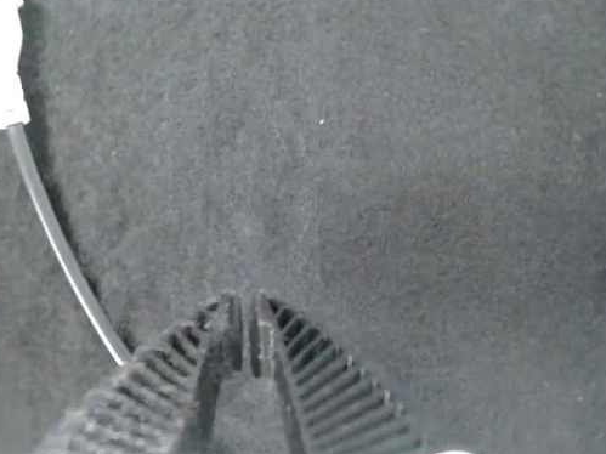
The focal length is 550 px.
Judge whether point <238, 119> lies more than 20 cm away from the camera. No
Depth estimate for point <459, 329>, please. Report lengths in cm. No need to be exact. Around 16 cm
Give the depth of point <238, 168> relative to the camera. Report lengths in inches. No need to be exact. Around 6 in
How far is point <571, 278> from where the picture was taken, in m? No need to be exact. Around 0.15 m
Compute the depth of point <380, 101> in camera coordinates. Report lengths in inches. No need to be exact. Around 6 in
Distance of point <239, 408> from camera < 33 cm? Yes
